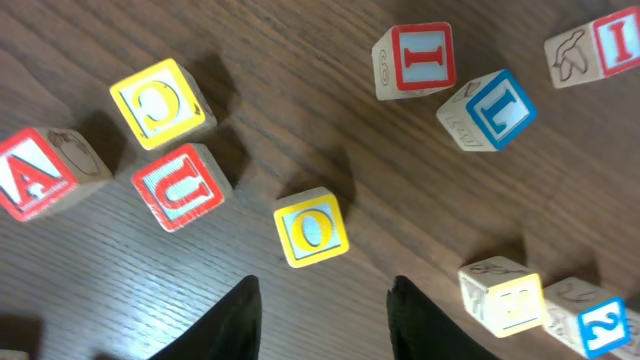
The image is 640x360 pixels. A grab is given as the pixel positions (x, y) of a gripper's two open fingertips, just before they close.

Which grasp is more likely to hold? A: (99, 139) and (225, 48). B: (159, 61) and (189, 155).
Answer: A

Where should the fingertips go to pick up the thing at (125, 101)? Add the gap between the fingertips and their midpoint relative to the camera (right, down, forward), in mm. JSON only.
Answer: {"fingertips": [[129, 130], [218, 88]], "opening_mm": 47, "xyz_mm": [-73, -35, 160]}

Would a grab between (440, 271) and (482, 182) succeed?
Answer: No

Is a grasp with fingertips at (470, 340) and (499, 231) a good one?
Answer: Yes

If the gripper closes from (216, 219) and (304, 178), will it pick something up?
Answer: No

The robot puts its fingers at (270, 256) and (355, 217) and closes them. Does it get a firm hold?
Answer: Yes

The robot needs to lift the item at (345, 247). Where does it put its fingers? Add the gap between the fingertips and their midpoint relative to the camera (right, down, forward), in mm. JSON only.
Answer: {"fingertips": [[259, 235], [353, 204]], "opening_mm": 52, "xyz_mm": [-8, 21, 174]}

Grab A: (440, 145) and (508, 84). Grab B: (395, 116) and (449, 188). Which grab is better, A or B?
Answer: A

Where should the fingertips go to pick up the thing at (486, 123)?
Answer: [[451, 172], [507, 65]]

